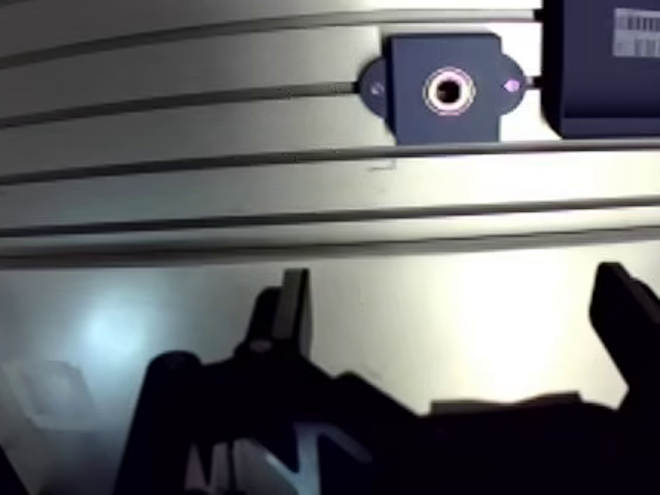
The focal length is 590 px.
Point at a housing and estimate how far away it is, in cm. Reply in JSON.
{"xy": [402, 64], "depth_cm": 37.9}
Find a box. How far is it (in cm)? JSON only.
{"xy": [622, 87], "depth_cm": 40.1}
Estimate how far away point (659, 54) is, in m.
0.388
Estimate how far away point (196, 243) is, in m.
0.465
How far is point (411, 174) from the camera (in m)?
0.440
